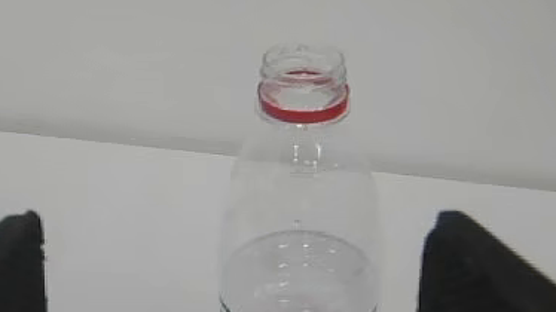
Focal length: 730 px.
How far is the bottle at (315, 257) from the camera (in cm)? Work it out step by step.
Actual size ≈ 5.7 cm
Endpoints: (220, 257), (376, 257)
Size in the image = 376 - 220 = 156 px
Depth = focal length · actual size / size in the image = 730 · 5.7 / 156 = 26.7 cm
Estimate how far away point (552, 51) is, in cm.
50.9
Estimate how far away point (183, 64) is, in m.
0.58
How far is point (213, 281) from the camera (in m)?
0.47
